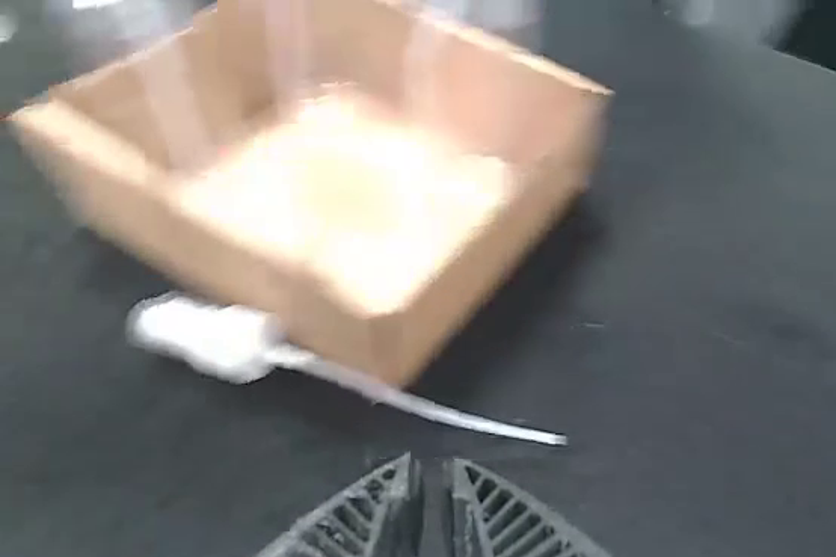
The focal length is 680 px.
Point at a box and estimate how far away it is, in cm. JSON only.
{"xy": [362, 198], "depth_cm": 29.7}
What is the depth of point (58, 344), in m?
0.252
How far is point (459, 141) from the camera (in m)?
0.321
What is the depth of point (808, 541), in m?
0.222
